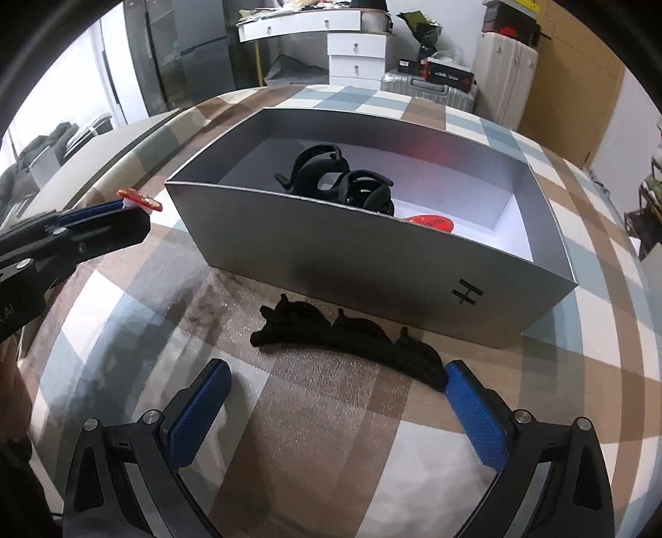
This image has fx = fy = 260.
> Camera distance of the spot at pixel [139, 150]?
0.197 m
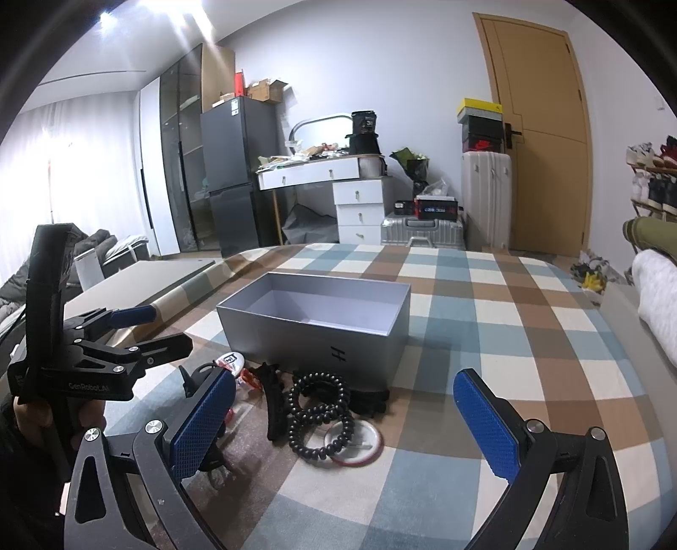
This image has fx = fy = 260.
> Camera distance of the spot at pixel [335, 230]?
1.953 m
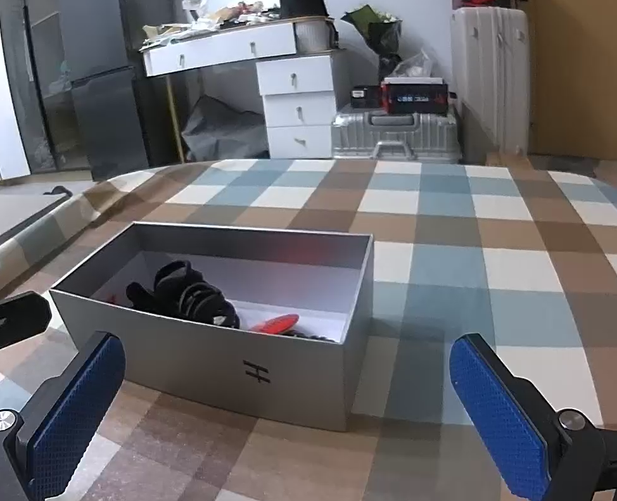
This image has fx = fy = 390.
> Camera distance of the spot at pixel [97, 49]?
1.667 m
